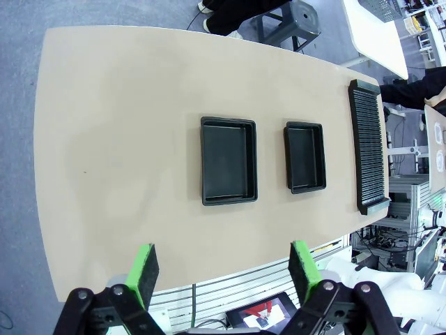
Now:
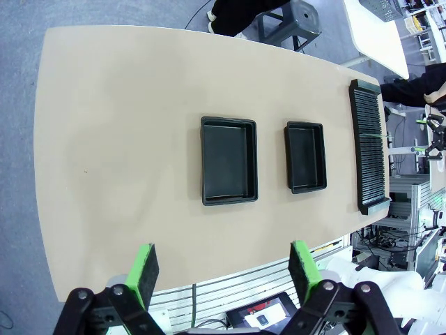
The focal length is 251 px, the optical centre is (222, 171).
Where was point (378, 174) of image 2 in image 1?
[378, 174]
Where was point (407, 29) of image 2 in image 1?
[406, 30]
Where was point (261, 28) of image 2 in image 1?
[261, 29]
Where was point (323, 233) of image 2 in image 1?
[323, 233]
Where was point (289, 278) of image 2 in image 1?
[289, 278]
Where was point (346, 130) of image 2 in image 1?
[346, 131]
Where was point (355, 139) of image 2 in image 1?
[355, 139]
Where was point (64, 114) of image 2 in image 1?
[64, 115]
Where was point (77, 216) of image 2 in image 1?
[77, 216]
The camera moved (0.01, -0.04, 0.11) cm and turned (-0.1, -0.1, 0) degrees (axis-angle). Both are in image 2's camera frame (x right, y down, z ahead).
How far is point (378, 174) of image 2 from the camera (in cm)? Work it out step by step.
Same point in image 1: (378, 174)
Lens distortion: too large to triangulate
Estimated depth ≈ 84.3 cm
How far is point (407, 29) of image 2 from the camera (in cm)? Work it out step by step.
Same point in image 1: (406, 30)
Lens distortion: too large to triangulate
Estimated depth ≈ 264.3 cm
